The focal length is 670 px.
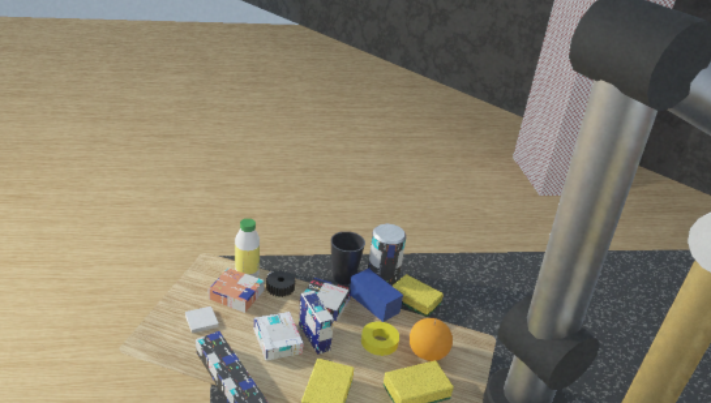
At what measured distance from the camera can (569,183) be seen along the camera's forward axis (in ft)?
2.878

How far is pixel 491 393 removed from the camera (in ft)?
3.639

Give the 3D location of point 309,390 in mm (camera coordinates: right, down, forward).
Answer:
(-75, 308, 1075)

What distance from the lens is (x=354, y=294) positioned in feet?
4.330

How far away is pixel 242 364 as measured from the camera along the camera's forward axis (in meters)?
1.101

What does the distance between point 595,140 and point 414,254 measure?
27.27 inches

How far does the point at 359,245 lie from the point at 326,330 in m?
0.243

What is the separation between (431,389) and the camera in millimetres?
1107

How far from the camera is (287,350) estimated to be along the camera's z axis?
1.165m

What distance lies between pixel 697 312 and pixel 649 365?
10.3 cm

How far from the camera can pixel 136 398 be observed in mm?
2177

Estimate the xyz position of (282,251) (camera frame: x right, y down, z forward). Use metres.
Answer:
(-0.326, 0.221, 2.940)

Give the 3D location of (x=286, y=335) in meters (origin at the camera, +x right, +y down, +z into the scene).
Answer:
(-0.124, 0.240, 1.180)

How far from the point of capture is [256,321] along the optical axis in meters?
1.202

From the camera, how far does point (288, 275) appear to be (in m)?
1.328
